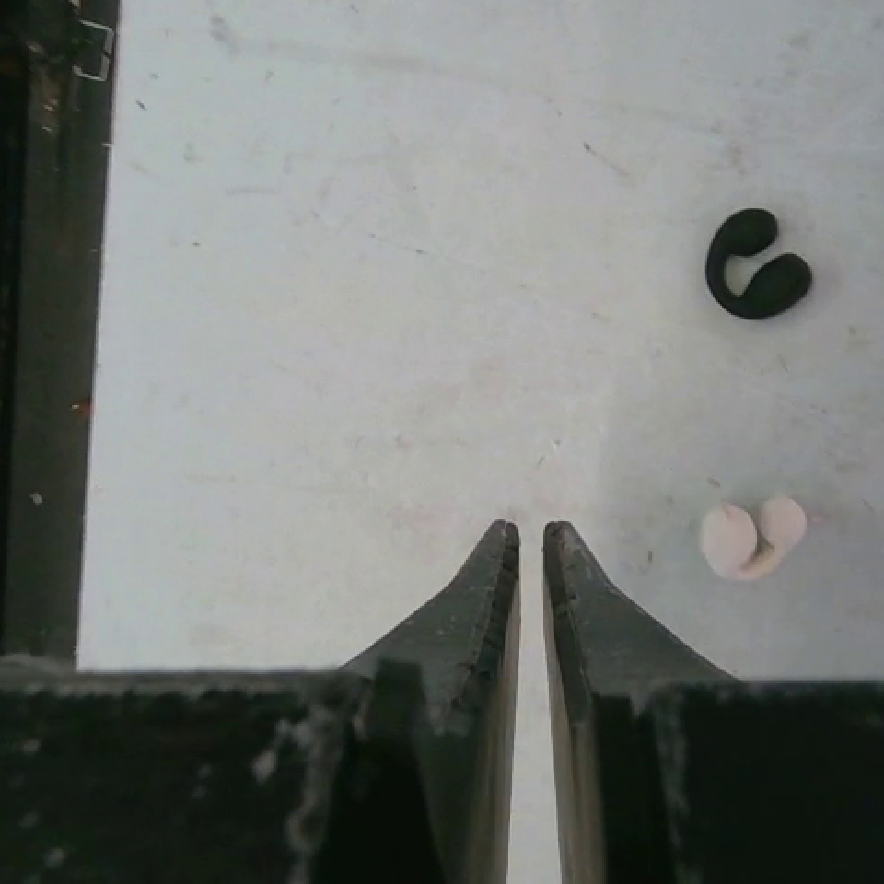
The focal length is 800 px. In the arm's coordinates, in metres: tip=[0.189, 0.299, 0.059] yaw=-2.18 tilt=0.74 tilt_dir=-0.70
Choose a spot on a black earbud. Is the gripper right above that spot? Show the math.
Black earbud: pixel (781, 280)
Where the gripper would land: (512, 479)
Error right in the picture ~ 0.066 m
Error up in the picture ~ 0.049 m
Picture right, in the arm's axes = (cos(yaw), sin(yaw)) = (cos(-2.18), sin(-2.18)) = (-0.572, -0.820)
Picture up, in the arm's axes = (-sin(yaw), cos(yaw)) = (0.820, -0.572)
Move = error right * picture right + error up * picture up = 0.066 * (-0.572, -0.820) + 0.049 * (0.820, -0.572) = (0.002, -0.082) m
Target = tip + move = (0.189, 0.299) + (0.002, -0.082) = (0.191, 0.217) m
Distance to move = sqrt(0.002**2 + (-0.082)**2) = 0.082 m
Lined up (within 0.02 m)? 0.082 >= 0.02, so no
